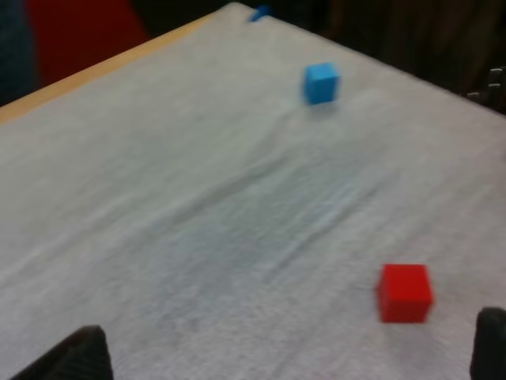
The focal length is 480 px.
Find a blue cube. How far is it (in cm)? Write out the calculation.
Position in the image: (322, 83)
Opposite edges: (320, 63), (320, 103)
Span in pixels = 103 - 63 = 40 px
Real span ≈ 5.3 cm
Depth = focal length × real span / span in pixels = 480 × 5.3 / 40 = 63.6 cm
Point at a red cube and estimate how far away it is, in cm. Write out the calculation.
Position in the image: (403, 292)
Opposite edges: (405, 264), (405, 322)
Span in pixels = 322 - 264 = 58 px
Real span ≈ 5.1 cm
Depth = focal length × real span / span in pixels = 480 × 5.1 / 58 = 42.2 cm
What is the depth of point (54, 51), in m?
0.94
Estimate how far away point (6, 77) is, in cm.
75.2
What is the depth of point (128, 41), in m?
1.06
